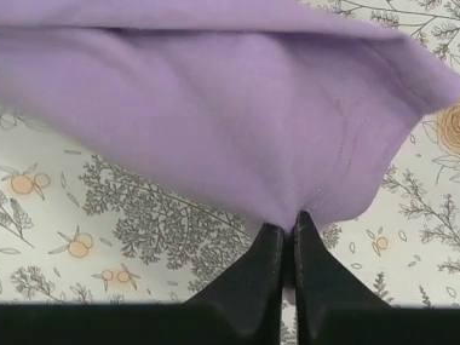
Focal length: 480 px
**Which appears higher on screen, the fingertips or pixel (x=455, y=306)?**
the fingertips

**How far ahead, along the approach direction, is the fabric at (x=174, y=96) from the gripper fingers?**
0.04 metres

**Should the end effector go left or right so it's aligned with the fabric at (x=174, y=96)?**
left

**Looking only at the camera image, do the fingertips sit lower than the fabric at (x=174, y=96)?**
yes

